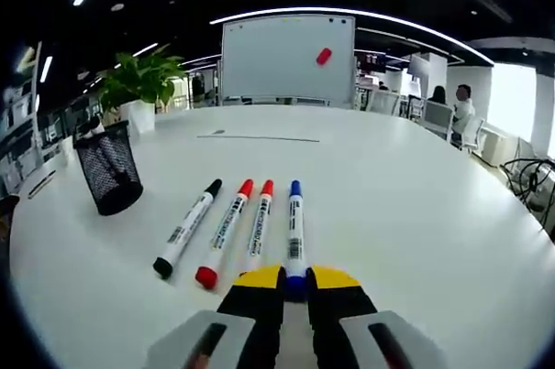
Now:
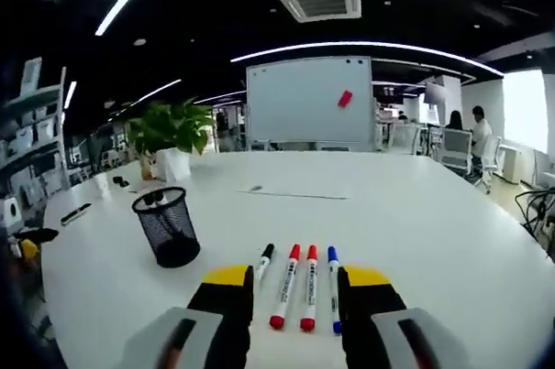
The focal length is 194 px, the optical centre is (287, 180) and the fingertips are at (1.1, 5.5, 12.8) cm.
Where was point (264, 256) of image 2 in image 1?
[207, 192]
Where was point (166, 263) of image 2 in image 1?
[107, 211]
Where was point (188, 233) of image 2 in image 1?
[132, 176]
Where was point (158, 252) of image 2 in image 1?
[100, 200]
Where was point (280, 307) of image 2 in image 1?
[212, 255]
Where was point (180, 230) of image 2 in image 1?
[123, 172]
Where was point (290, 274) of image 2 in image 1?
[233, 211]
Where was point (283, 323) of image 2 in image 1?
[216, 278]
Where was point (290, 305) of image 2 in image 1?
[227, 252]
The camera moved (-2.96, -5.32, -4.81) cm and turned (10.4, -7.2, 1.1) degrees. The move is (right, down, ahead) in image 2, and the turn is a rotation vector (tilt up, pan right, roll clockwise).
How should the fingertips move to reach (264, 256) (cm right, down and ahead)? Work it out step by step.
Match in image 1: (207, 192)
Lens distortion: too large to triangulate
Depth: about 24.2 cm
Right of the camera: about -3.0 cm
Down from the camera: about 10.1 cm
From the fingertips = (right, down, depth) - fingertips = (-3.0, 10.1, 24.2) - (1.1, 5.5, 12.8) = (-4.1, 4.6, 11.4) cm
Would closing now pinch that exact spot? no
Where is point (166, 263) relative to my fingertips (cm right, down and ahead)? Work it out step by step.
Match in image 1: (107, 211)
Lens distortion: too large to triangulate
Depth: about 22.5 cm
Right of the camera: about -17.8 cm
Down from the camera: about 12.1 cm
From the fingertips = (right, down, depth) - fingertips = (-17.8, 12.1, 22.5) - (1.1, 5.5, 12.8) = (-18.9, 6.6, 9.7) cm
Would closing now pinch that exact spot? no
